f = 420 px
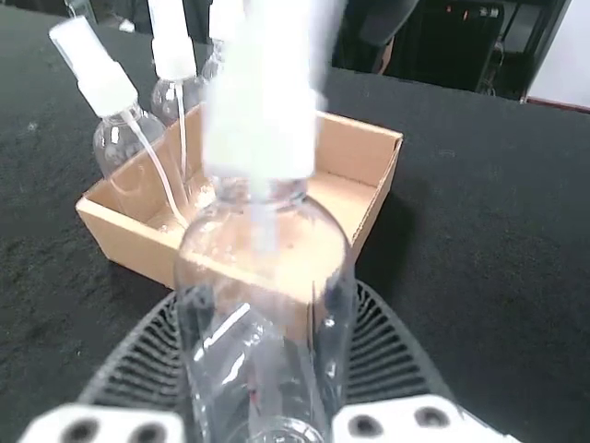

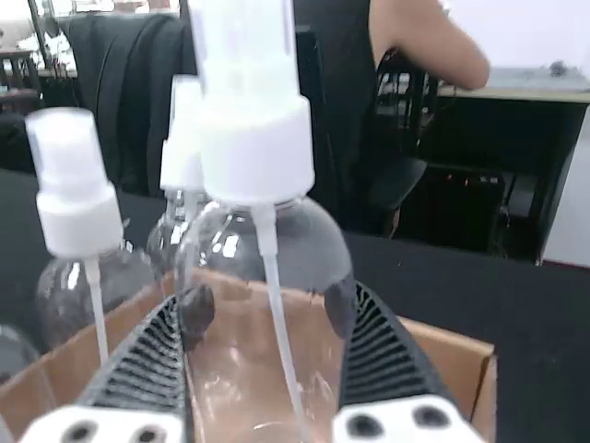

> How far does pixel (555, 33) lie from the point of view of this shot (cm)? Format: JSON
{"result_cm": 147.7}
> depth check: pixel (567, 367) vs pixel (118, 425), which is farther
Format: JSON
{"result": "pixel (567, 367)"}
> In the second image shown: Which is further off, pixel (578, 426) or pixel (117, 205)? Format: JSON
{"result": "pixel (578, 426)"}
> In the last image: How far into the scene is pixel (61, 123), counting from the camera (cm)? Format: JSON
{"result_cm": 12.2}
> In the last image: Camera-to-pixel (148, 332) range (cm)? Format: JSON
{"result_cm": 10.0}
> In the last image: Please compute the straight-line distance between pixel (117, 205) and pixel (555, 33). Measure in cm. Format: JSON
{"result_cm": 179.1}
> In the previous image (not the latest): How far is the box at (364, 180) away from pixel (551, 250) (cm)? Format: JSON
{"result_cm": 15.6}
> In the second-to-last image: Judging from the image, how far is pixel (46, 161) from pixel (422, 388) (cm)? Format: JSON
{"result_cm": 40.7}
